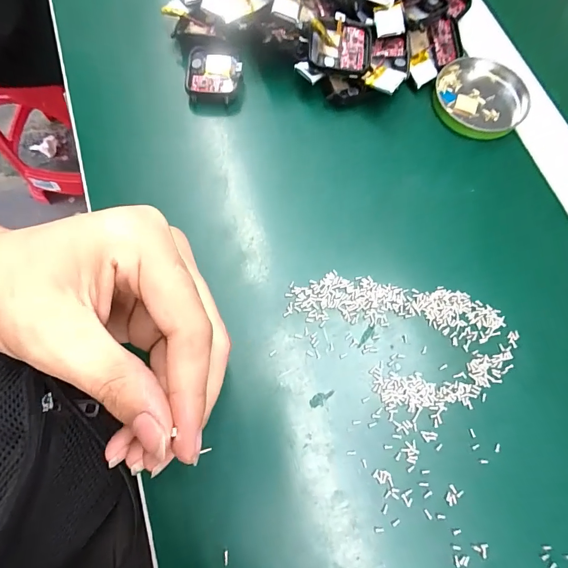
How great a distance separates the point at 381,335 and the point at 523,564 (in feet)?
0.419

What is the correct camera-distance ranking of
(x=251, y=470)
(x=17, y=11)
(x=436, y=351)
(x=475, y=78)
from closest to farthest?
(x=251, y=470) < (x=436, y=351) < (x=475, y=78) < (x=17, y=11)

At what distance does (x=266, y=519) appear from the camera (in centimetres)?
18.2

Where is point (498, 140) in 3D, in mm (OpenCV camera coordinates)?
(153, -102, 261)

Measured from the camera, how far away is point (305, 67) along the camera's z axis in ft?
0.817

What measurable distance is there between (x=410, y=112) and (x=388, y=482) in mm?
243

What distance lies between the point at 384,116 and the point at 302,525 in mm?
259

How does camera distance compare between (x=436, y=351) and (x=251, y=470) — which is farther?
(x=436, y=351)

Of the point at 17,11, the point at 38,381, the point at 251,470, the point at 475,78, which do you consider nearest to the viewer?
the point at 251,470

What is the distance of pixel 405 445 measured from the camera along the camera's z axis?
194 mm

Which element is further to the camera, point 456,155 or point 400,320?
point 456,155

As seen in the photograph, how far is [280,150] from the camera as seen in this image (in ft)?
0.902

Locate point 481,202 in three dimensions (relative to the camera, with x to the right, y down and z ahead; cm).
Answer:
(13.4, -5.5, 24.7)

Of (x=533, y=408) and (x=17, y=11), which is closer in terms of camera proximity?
(x=533, y=408)

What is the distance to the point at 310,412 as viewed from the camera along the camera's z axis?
0.199 m

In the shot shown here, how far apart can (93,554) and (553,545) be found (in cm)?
29.7

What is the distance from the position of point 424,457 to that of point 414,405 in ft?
0.085

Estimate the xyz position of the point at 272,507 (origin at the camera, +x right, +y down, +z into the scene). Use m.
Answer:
(-0.006, 0.112, 0.184)

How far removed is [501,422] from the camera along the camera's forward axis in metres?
0.199

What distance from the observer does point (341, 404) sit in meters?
0.200

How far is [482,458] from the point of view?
19.3 cm

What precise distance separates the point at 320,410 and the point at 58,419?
7.09 inches

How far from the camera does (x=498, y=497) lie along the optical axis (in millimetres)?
188
